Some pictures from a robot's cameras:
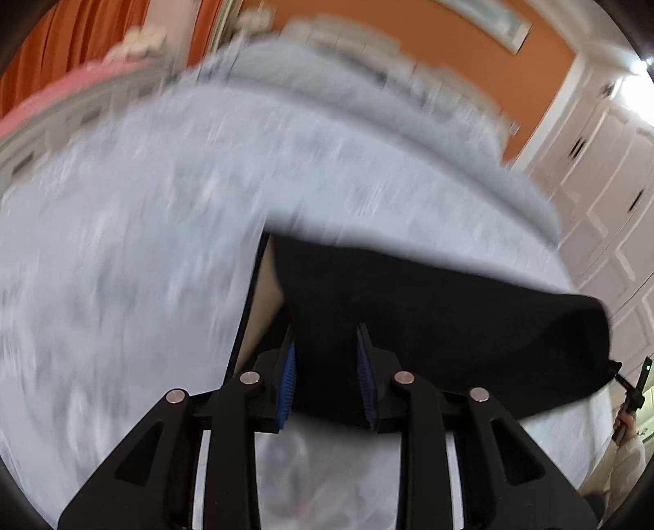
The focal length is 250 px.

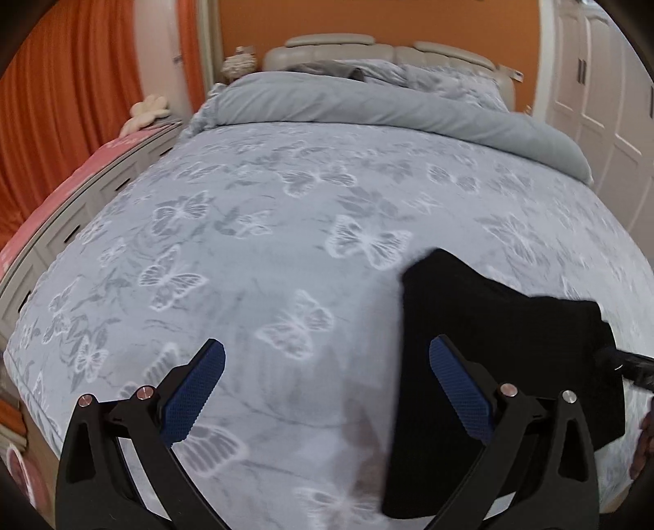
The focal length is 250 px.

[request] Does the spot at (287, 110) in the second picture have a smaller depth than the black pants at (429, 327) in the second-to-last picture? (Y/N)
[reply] N.
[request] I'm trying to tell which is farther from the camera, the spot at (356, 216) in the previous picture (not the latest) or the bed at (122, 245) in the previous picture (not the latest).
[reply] spot at (356, 216) in the previous picture (not the latest)
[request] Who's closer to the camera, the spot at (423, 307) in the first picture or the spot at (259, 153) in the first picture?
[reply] spot at (423, 307) in the first picture
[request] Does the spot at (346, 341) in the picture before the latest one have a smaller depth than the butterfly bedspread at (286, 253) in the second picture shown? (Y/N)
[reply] Y.
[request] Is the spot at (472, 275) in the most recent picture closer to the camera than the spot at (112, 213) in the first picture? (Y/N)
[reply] N.
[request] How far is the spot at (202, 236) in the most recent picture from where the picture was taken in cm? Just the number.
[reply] 35.6
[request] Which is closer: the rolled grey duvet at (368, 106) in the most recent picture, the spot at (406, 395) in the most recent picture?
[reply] spot at (406, 395) in the most recent picture
